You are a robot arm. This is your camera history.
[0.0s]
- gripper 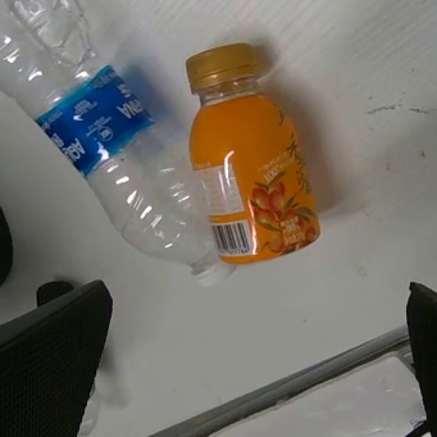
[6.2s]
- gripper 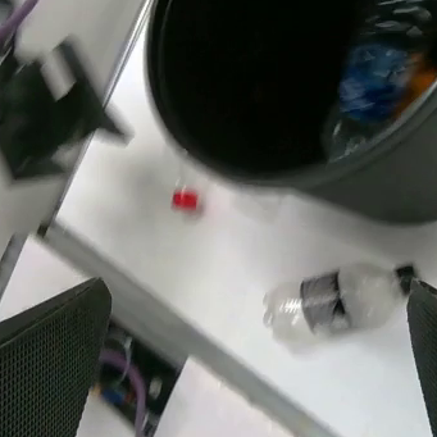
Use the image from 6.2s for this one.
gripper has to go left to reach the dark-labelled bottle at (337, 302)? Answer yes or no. No
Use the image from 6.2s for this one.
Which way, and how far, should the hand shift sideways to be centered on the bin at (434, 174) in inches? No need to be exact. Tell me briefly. Just about 5 in right.
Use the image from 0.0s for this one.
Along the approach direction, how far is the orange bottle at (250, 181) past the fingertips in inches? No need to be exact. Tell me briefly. 4 in forward.
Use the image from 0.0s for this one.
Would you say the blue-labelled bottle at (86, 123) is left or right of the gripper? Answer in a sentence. For the blue-labelled bottle at (86, 123), it's left.
